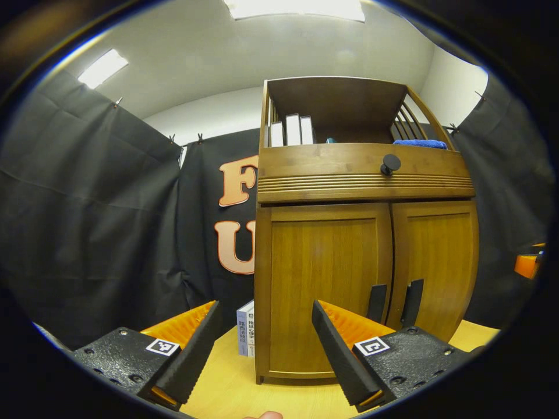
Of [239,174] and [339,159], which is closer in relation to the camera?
[339,159]

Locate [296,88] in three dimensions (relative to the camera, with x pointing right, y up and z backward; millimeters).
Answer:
(74, 537, -586)

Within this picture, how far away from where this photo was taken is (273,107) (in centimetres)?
65.1

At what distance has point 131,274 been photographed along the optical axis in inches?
23.80

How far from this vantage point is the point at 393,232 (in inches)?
13.21

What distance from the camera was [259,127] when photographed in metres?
1.12

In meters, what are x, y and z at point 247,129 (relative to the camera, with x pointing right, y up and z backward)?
(-0.209, 0.610, -1.131)

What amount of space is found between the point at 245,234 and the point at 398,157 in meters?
0.79

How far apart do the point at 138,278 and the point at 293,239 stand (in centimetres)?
80.7

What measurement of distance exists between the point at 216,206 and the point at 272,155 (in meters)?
0.72

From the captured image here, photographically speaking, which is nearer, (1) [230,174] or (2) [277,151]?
(2) [277,151]

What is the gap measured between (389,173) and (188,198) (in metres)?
1.07

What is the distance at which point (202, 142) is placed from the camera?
3.938 ft

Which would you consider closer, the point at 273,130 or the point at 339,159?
the point at 339,159

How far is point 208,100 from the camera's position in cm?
197.9

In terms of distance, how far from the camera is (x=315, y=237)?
13.97 inches

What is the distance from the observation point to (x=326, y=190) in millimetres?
360
